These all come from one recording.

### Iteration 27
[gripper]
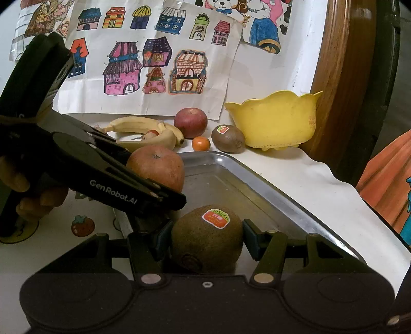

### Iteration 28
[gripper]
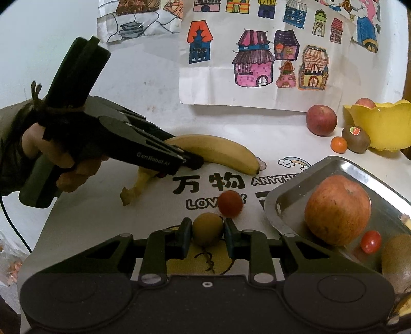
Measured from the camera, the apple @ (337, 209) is 13.0 cm away.
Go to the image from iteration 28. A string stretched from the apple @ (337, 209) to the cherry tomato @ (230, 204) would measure 9.9 cm.
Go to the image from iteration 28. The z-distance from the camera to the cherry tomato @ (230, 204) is 18.1 cm.
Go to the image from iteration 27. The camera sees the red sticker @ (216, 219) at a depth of 12.6 cm.
